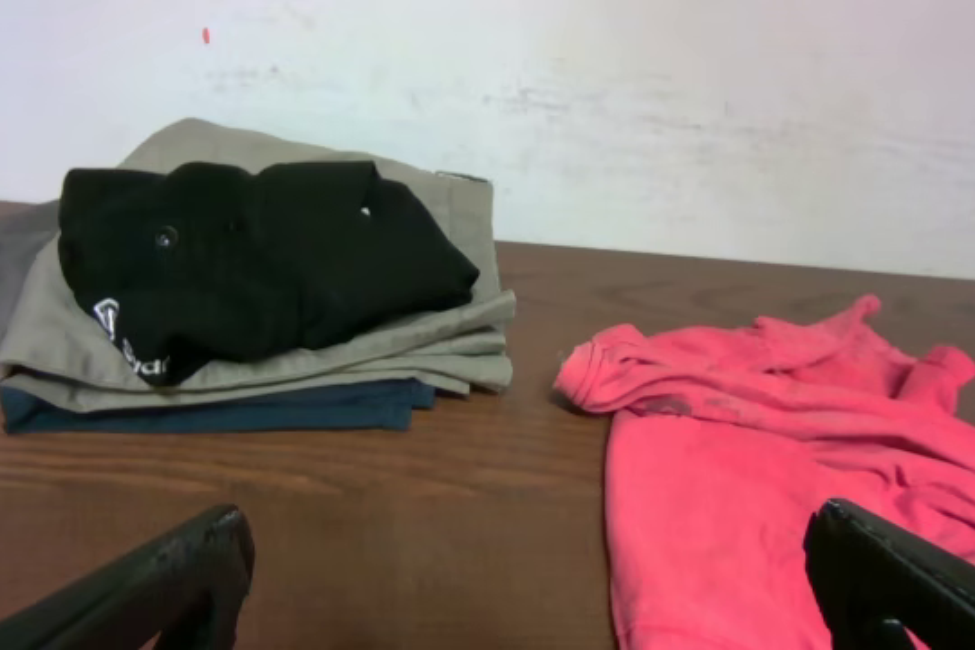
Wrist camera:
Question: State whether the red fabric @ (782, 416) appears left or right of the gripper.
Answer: right

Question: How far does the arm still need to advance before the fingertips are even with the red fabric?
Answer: about 0.261 m

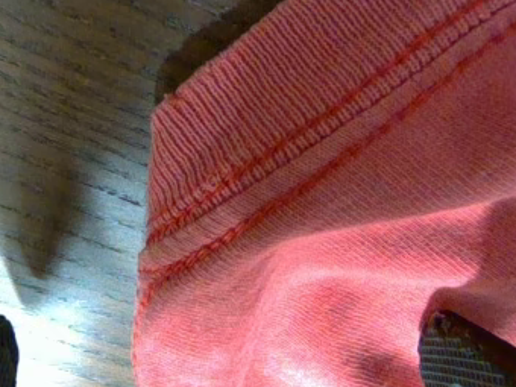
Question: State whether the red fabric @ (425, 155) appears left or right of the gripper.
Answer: right

